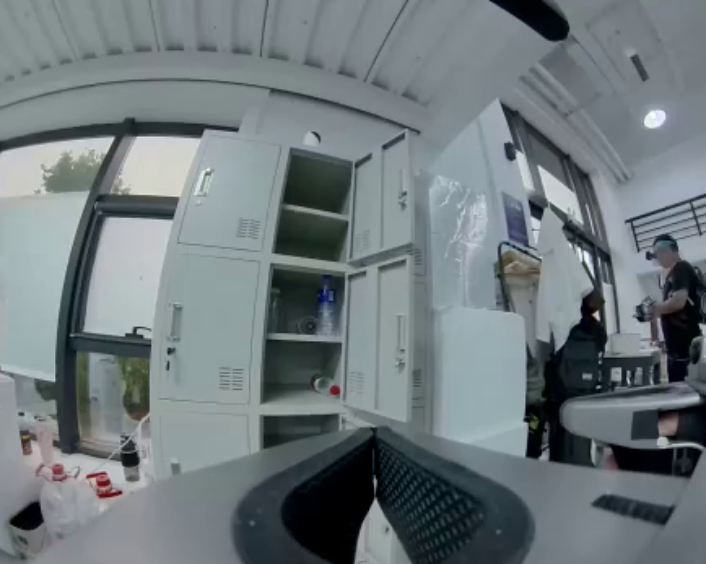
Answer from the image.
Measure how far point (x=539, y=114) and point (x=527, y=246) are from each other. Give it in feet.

11.1 ft.

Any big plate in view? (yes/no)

No.

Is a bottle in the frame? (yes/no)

Yes.

